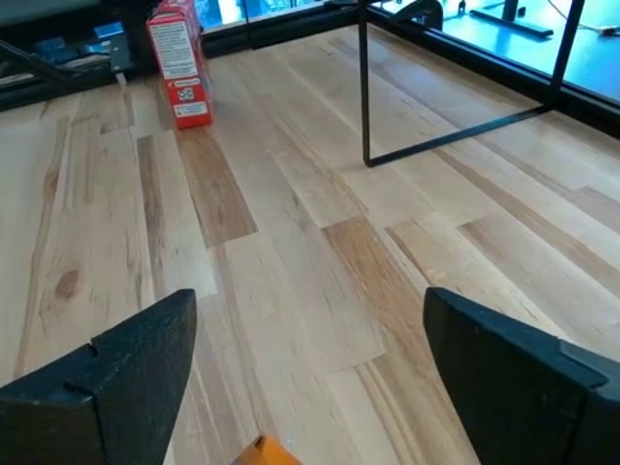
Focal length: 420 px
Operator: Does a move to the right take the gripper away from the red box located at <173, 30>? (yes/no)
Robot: Yes.
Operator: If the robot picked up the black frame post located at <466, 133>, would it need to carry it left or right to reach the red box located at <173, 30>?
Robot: Left.
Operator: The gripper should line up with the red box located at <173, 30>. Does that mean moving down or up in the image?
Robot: Up.
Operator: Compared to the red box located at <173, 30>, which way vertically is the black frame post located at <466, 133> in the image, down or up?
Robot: Down.
